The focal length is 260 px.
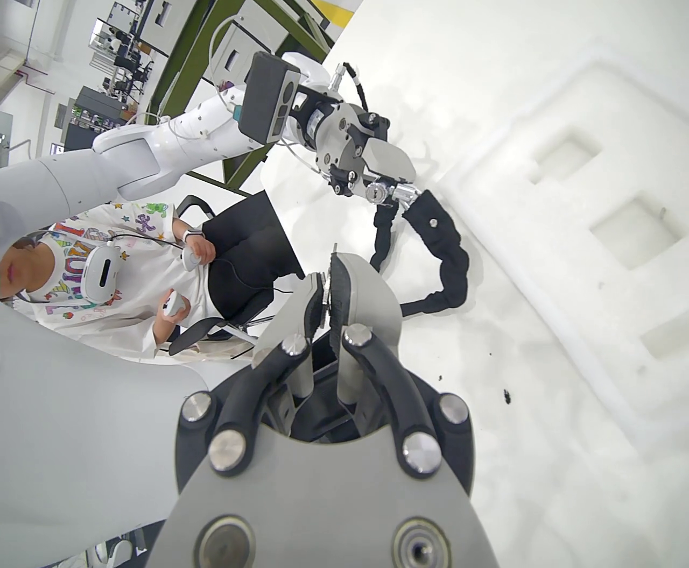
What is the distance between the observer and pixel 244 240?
81.9 centimetres

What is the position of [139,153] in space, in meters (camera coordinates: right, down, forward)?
(-0.316, -0.196, 0.404)

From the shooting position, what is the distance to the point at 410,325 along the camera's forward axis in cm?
35.4

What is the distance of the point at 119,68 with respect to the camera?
151.14 inches

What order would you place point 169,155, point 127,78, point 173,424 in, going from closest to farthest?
point 173,424 < point 169,155 < point 127,78

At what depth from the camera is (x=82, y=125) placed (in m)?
3.958

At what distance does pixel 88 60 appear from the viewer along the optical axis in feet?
12.470

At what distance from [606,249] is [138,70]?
6.057 meters

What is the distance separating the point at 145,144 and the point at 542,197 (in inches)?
21.84

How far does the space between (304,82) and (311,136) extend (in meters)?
0.077

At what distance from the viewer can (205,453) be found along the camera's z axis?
0.203 feet

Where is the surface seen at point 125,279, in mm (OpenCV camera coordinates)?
(-635, 19, 764)

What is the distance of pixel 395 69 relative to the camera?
0.405 meters

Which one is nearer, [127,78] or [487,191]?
[487,191]

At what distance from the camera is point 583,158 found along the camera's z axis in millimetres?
217

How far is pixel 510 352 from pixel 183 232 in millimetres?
902

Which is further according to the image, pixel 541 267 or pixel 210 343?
pixel 210 343

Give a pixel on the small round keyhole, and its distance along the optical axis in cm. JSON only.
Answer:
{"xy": [375, 192], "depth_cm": 22.7}
